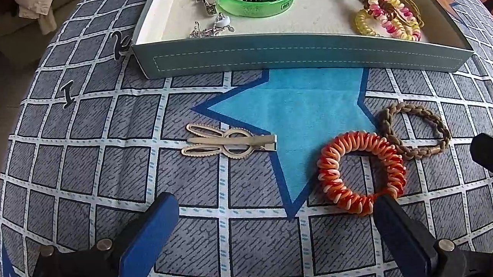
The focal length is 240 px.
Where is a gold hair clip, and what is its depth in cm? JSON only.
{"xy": [235, 142], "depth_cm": 13.4}
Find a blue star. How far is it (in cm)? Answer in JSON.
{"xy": [303, 105], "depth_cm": 15.3}
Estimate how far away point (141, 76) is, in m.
0.155
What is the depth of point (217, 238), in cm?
11.3
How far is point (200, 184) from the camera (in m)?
0.125
